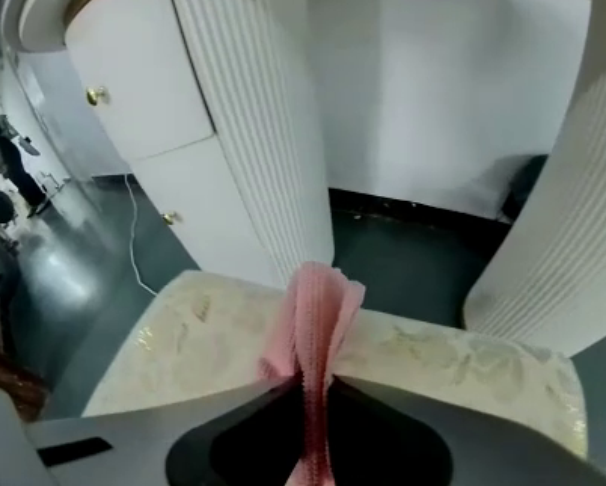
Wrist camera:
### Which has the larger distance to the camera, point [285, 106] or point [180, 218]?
point [180, 218]

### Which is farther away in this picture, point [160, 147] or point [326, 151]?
point [326, 151]

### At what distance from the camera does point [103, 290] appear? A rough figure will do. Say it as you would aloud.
thirty-three inches

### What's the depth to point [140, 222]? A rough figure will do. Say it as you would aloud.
forty-five inches

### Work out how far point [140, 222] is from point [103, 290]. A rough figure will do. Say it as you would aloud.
seventeen inches

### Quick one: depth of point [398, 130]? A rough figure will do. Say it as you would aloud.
twenty-four inches

